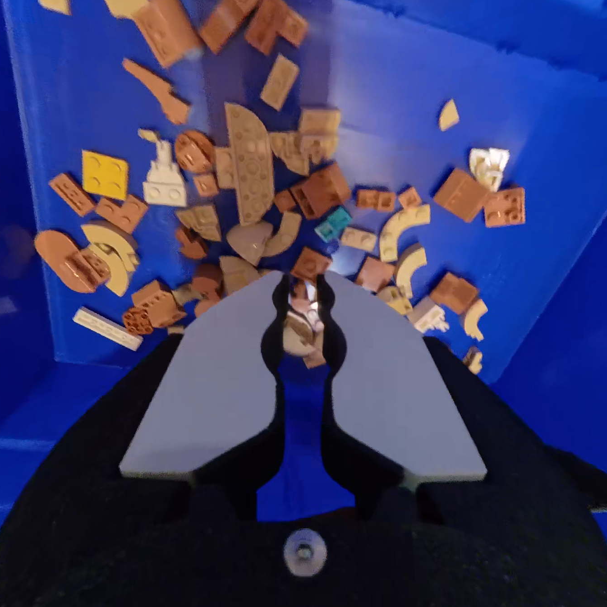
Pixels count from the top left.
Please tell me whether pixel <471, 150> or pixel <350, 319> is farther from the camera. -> Pixel <471, 150>.
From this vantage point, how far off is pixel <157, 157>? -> About 5.7 inches.
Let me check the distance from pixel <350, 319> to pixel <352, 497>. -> About 4.4 inches.
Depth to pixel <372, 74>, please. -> About 5.5 inches.
